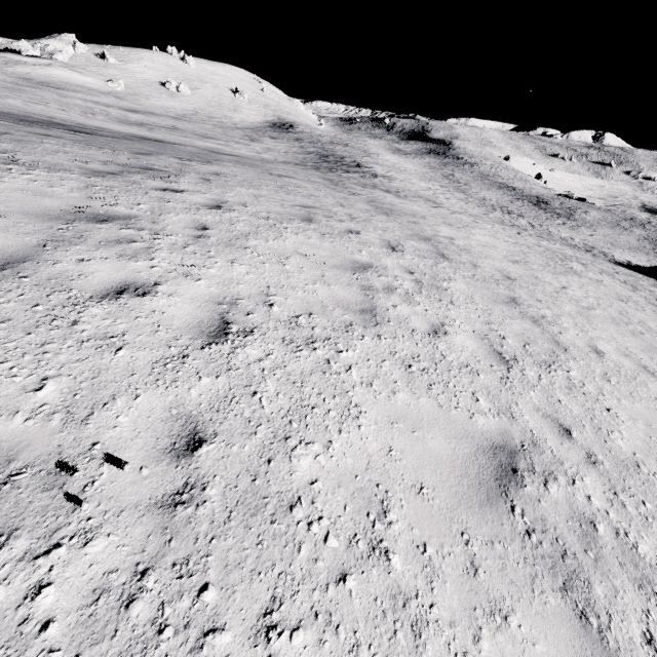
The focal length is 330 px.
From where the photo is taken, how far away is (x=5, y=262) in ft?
10.8

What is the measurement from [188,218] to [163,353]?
352cm

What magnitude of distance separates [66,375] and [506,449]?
401 cm

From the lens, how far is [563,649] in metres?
2.01

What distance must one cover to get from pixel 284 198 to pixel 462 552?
361 inches

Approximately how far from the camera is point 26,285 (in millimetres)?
3111

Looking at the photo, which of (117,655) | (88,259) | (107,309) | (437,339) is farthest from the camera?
(437,339)

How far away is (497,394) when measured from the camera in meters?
4.19

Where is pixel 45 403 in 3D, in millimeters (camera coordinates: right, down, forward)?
(-1942, 518, 2256)

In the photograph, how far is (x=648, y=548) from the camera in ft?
9.38

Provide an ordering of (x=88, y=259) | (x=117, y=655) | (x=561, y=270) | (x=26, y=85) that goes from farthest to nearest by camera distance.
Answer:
(x=26, y=85) > (x=561, y=270) > (x=88, y=259) > (x=117, y=655)

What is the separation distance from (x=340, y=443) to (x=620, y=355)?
7468 mm

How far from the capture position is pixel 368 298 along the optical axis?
523 centimetres

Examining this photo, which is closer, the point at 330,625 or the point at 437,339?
the point at 330,625

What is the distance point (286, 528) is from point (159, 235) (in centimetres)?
434

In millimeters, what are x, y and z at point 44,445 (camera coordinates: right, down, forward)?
(-1769, 726, 2047)

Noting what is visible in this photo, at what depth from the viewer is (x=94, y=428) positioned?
2.22 metres

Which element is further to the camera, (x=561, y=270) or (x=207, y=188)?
(x=561, y=270)

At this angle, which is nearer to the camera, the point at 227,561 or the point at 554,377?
the point at 227,561

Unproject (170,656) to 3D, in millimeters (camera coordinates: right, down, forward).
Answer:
(-718, 1494, 1496)

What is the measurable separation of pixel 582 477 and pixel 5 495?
4.67 m

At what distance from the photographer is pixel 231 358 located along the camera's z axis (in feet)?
10.4

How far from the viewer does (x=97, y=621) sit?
4.97 ft
